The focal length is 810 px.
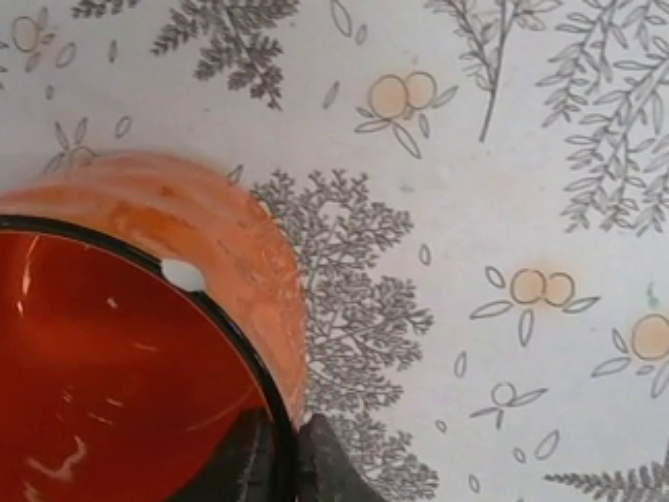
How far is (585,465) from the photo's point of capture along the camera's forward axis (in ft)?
0.747

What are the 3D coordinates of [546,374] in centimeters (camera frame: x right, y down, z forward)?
(5.8, 3.4, 22.0)

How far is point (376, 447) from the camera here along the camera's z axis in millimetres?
228

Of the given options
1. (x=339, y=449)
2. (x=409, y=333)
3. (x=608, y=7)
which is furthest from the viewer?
(x=409, y=333)

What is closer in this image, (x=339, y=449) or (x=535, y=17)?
(x=339, y=449)

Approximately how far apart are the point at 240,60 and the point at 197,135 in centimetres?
2.1

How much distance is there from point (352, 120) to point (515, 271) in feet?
0.189

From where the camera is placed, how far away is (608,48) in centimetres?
19.7

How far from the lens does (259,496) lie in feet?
0.346

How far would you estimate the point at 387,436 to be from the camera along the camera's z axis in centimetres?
22.7

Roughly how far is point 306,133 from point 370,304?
0.048m

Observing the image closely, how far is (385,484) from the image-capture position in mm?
104

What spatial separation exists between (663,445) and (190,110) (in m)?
0.158

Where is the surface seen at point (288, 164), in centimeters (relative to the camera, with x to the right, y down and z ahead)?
(-1.2, -2.2, 20.7)

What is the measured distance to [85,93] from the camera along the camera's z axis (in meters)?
0.204

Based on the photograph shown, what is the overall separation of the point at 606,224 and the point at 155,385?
12.3cm

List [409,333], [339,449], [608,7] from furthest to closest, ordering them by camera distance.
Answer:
[409,333]
[608,7]
[339,449]

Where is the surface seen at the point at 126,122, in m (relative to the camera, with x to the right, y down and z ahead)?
(-0.053, -0.032, 0.205)

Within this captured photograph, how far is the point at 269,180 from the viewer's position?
0.683 feet

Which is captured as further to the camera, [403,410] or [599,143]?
[403,410]

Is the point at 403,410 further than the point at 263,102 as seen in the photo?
Yes

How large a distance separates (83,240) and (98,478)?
0.086 metres

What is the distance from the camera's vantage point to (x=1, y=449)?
0.177m
